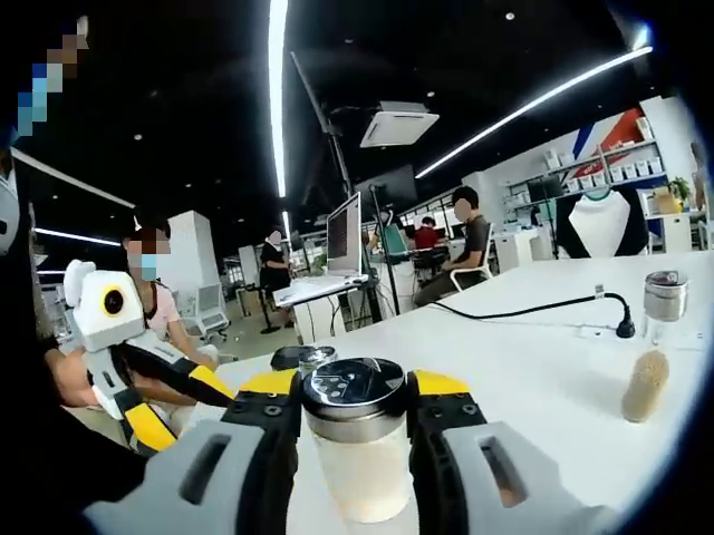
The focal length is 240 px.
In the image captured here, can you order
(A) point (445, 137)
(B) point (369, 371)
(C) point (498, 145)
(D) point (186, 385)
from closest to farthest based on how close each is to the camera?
1. (B) point (369, 371)
2. (D) point (186, 385)
3. (A) point (445, 137)
4. (C) point (498, 145)

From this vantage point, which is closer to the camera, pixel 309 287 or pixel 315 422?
pixel 315 422

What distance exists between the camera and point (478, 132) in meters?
3.17

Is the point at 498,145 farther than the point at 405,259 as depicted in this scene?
Yes

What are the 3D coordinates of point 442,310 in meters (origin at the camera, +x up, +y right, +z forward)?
(-0.115, 0.234, 0.581)

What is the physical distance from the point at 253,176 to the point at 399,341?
453.4 centimetres

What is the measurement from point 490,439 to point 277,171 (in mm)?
4257

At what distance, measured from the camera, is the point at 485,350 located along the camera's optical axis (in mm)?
314

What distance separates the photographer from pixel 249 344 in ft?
10.53

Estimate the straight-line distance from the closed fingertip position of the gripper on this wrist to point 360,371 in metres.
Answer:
0.02

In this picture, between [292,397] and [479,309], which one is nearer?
[292,397]

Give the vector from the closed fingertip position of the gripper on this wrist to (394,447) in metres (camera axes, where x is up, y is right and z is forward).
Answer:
(-0.036, 0.009, -0.036)

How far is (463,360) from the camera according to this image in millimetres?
309

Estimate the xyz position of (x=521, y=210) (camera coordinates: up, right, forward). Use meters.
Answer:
(1.330, 3.943, 4.372)

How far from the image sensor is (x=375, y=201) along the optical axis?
192.6cm

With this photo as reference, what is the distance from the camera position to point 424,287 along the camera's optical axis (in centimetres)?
195.3

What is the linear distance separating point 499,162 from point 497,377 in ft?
20.74

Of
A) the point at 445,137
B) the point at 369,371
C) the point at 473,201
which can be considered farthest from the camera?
the point at 445,137

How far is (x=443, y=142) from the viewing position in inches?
155.69

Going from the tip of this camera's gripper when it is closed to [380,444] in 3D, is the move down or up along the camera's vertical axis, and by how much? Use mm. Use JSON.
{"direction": "down", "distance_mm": 30}

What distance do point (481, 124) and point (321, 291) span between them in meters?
4.50

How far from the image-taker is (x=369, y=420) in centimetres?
8.6

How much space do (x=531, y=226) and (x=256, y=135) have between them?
4.56 metres

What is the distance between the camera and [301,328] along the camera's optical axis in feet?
6.75

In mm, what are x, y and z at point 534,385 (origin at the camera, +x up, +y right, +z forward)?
(-138, 212, 186)

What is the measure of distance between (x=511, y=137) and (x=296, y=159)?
4.75 m

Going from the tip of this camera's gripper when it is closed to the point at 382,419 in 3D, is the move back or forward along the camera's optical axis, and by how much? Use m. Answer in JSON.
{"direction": "back", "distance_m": 0.040}
